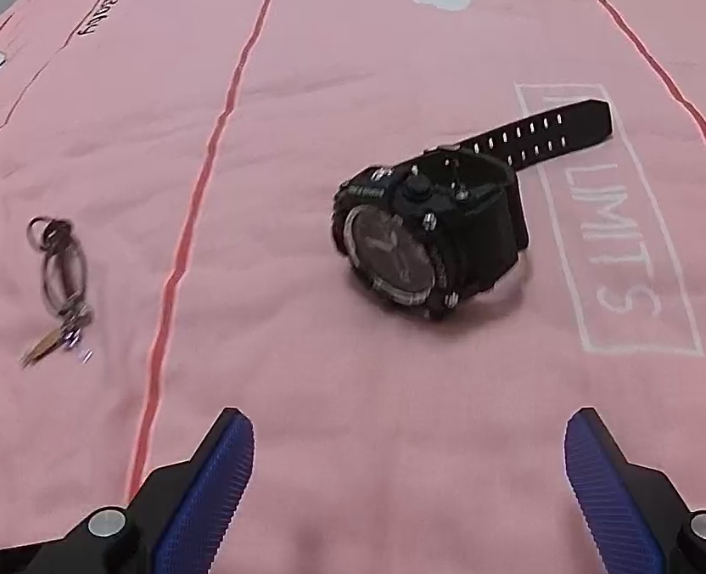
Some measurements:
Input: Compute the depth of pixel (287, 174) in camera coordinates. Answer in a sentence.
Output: The range from the camera to pixel (287, 174) is 24.1 cm.
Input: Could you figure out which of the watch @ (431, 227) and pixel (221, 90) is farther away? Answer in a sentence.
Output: Looking at the watch @ (431, 227) and pixel (221, 90), the one further back is pixel (221, 90).
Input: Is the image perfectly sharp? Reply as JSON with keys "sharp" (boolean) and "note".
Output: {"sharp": false, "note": "somewhat blurry and grainy"}
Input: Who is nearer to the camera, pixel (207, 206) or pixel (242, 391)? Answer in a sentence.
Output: Depth-wise, of pixel (207, 206) and pixel (242, 391), the nearer is pixel (242, 391).
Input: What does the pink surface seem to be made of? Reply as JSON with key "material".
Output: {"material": "fabric"}
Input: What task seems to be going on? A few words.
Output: Gripper approaching a watch, perhaps to grasp it
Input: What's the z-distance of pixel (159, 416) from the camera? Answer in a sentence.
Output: The distance from the camera to pixel (159, 416) is 18.2 cm.
